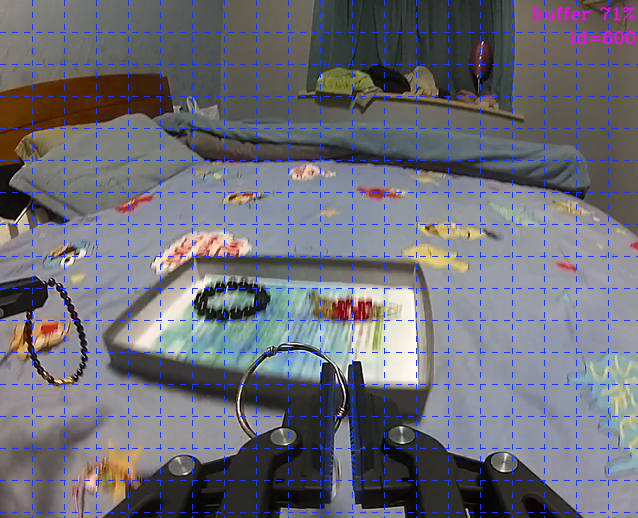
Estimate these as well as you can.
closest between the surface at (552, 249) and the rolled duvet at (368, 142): the surface at (552, 249)
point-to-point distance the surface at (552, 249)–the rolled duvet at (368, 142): 82.6 centimeters
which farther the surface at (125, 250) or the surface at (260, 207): the surface at (260, 207)
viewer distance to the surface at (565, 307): 31.4 centimeters
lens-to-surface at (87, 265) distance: 47.0 centimeters
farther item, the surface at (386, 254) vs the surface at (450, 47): the surface at (450, 47)
